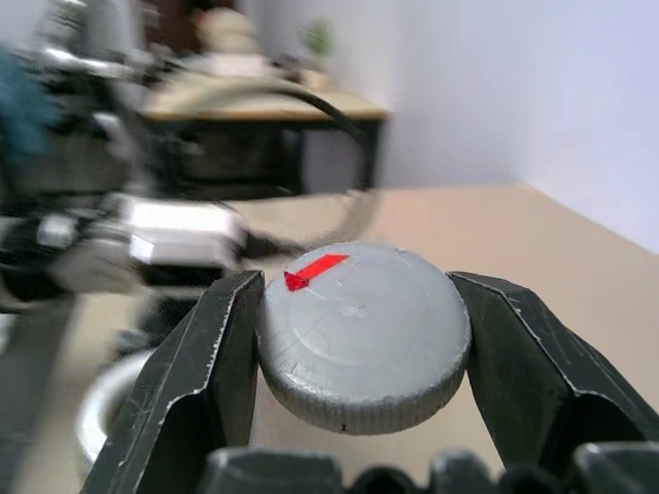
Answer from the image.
the round grey ribbed screw lid near [365, 345] width across - 4.4 cm
camera depth of the round grey ribbed screw lid near [365, 345] - 8.0 cm
